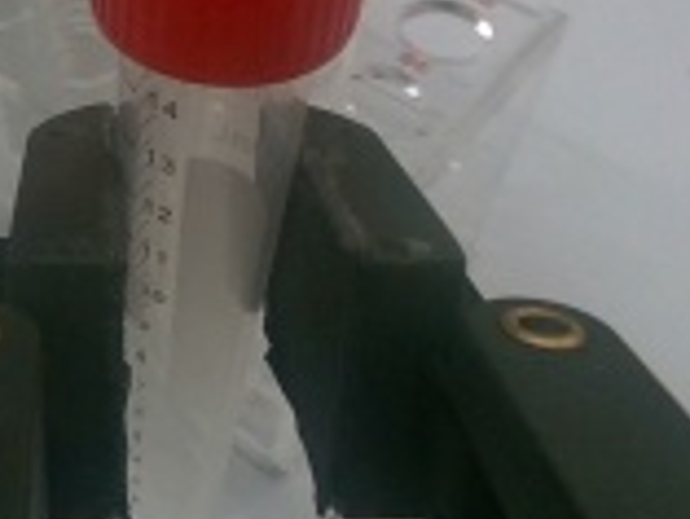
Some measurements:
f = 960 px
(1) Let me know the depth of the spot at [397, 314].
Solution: Maybe 78 mm.
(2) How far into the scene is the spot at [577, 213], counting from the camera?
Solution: About 258 mm from the camera.
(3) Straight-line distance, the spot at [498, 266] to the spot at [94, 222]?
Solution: It's about 179 mm.
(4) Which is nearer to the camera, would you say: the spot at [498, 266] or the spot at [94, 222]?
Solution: The spot at [94, 222] is closer.
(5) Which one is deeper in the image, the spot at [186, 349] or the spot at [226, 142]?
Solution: The farther one is the spot at [186, 349].
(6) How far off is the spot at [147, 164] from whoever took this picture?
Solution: I'd say 73 mm.
